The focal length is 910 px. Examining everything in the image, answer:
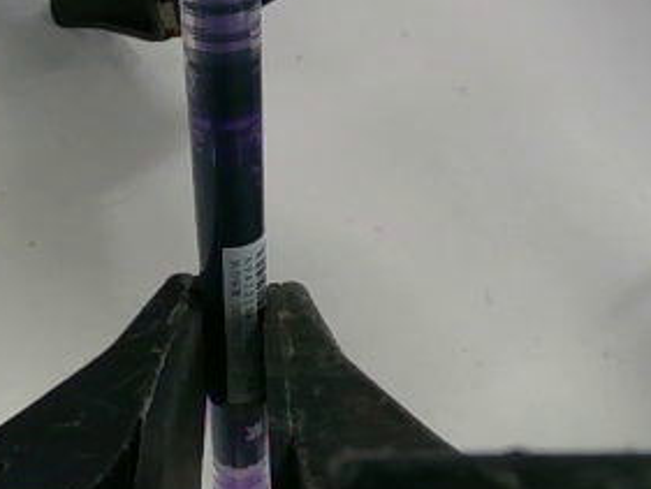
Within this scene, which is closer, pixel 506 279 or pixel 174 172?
pixel 174 172

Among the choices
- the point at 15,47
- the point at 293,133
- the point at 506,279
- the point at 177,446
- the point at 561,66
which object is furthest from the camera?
the point at 561,66

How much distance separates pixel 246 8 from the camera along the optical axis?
0.347ft

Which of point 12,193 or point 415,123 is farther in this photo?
point 415,123

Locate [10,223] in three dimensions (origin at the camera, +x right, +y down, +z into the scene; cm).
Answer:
(-10.9, -0.7, 30.8)

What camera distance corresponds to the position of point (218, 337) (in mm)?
132

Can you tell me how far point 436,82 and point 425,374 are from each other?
17.2cm

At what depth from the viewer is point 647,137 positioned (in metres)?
0.588

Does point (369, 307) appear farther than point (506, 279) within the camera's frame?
No

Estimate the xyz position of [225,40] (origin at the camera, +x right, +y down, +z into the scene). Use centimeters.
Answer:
(-1.2, -2.4, 10.7)

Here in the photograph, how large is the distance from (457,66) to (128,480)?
45.3 cm

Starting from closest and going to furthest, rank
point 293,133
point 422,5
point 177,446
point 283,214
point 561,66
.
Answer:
point 177,446 → point 283,214 → point 293,133 → point 422,5 → point 561,66

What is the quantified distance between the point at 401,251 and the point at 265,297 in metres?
0.283

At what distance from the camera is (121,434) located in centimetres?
8.4

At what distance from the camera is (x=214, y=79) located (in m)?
0.109

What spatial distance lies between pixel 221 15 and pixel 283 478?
0.056m

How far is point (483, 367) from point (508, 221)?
0.090m

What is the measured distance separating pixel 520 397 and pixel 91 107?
227mm

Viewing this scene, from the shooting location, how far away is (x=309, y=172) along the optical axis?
0.402 meters

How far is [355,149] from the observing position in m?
0.426

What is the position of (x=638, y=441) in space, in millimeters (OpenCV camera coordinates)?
(151, 95, 451)

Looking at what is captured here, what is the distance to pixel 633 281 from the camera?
0.509m

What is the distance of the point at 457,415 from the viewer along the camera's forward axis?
390mm
